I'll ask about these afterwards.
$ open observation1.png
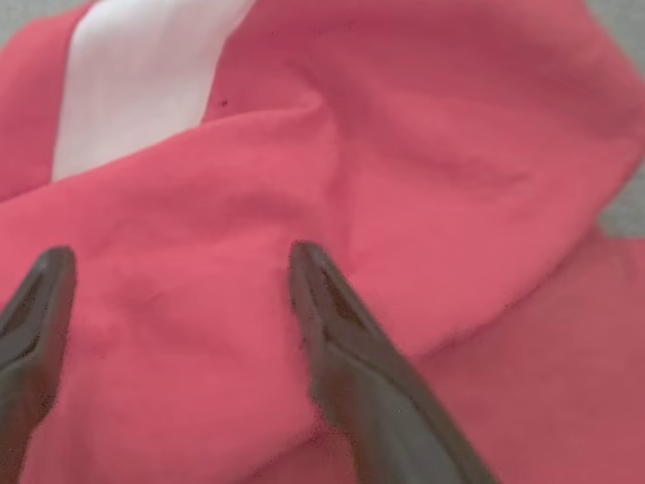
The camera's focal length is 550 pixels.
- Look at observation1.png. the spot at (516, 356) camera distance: 13.3 cm
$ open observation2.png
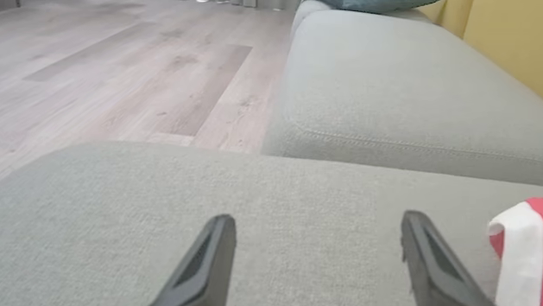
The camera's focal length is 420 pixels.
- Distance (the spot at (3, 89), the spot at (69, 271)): 154.7 cm
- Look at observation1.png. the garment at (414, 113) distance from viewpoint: 12.6 cm
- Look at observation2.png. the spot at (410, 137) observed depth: 61.2 cm
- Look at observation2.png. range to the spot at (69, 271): 28.4 cm
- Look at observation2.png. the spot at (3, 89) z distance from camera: 157.6 cm
